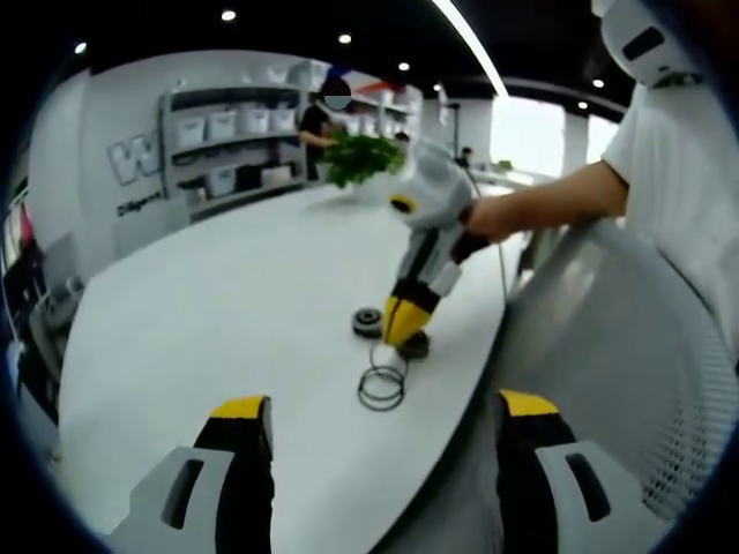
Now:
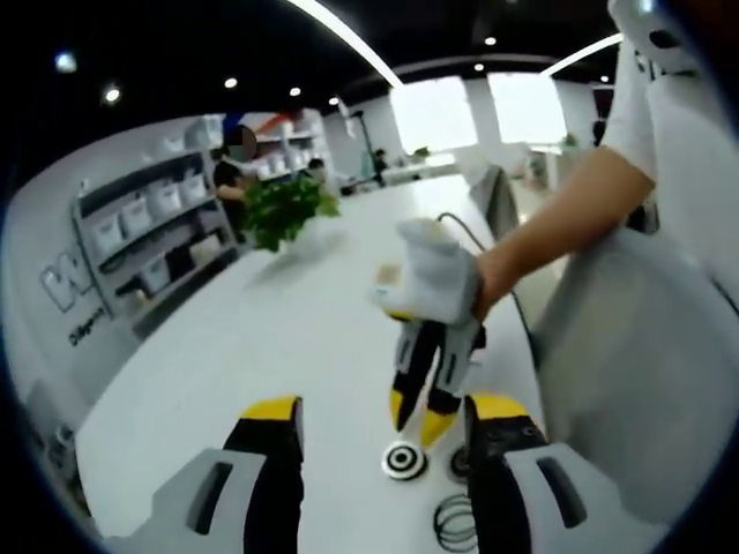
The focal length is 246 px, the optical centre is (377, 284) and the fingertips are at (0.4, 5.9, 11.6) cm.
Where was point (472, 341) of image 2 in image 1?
[455, 241]
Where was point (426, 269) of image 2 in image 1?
[427, 164]
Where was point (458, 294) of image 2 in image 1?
[449, 194]
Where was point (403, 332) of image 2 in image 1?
[409, 246]
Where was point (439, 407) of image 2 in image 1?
[416, 298]
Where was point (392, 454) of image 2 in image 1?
[361, 312]
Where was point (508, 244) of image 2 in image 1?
[511, 197]
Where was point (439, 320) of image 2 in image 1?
[433, 216]
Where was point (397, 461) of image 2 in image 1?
[365, 317]
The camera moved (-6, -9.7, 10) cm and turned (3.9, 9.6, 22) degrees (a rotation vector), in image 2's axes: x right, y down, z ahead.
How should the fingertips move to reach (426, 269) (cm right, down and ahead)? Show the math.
Match in image 1: (427, 164)
Lens distortion: small
With the camera's turn undone = (427, 164) rotated by (-3.9, -9.6, -22) degrees = (342, 182)
Disparity in y = 182 - 269 = -87 px
Pixels from centre = 182 - 284 = -102 px
Depth = (focal length * move down - pixels from centre * move ahead) / disparity = (246 * (-9.7) - (-102) * 10) / (-87) = (-2386.2 - (-1020)) / (-87) = -1366.2 / (-87) = 15.7 cm
Right of the camera = (x - centre x) * depth / focal length = (426 - 377) * 15.7 / 246 = 3.1 cm
Down from the camera = (y - centre y) * depth / focal length = (269 - 284) * 15.7 / 246 = -1.0 cm
Offset = (right, down, depth) - fingertips = (3.1, -1.0, 15.7) - (0.4, 5.9, 11.6) = (2.7, -6.9, 4.1) cm
Would closing now pinch that exact spot? no
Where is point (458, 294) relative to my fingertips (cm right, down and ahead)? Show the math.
Match in image 1: (449, 194)
Lens distortion: small
With the camera's turn undone = (449, 194) rotated by (-3.9, -9.6, -22) degrees = (372, 202)
Disparity in y = 202 - 294 = -92 px
Pixels from centre = 202 - 284 = -82 px
Depth = (focal length * move down - pixels from centre * move ahead) / disparity = (246 * (-9.7) - (-82) * 10) / (-92) = (-2386.2 - (-820)) / (-92) = -1566.2 / (-92) = 17.0 cm
Right of the camera ≈ 5.9 cm
Down from the camera ≈ 0.8 cm
Offset = (right, down, depth) - fingertips = (5.9, 0.8, 17.0) - (0.4, 5.9, 11.6) = (5.5, -5.1, 5.4) cm
Would closing now pinch that exact spot? no
